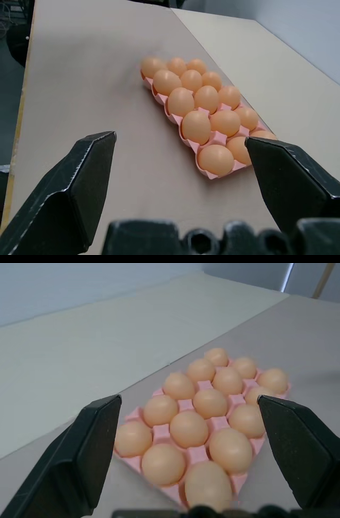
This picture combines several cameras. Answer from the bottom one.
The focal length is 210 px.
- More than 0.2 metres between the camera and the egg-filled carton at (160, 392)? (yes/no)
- yes
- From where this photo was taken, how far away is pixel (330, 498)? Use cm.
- ~6.2 centimetres
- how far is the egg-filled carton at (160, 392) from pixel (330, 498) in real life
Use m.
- ~0.205 metres
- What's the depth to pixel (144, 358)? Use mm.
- ~379 millimetres
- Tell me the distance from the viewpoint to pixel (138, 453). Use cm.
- ~19.5 centimetres
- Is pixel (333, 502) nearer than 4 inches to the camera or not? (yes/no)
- yes
